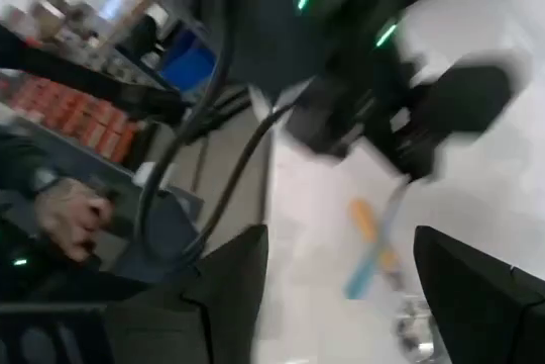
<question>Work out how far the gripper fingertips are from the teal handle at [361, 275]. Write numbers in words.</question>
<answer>two hundred thirty-seven millimetres</answer>
